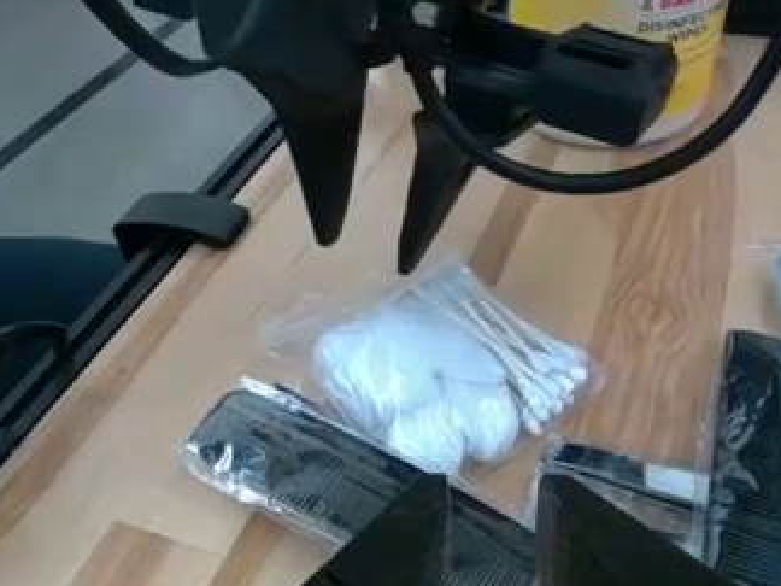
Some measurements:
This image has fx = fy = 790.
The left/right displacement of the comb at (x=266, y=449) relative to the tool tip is 0.06 metres to the left.
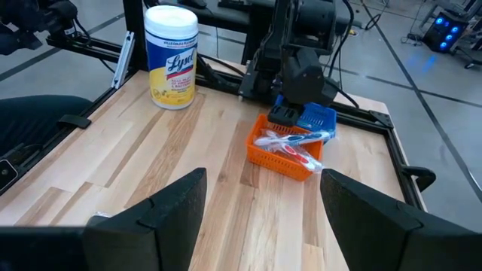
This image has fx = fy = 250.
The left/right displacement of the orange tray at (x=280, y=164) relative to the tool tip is 0.07 metres to the right.
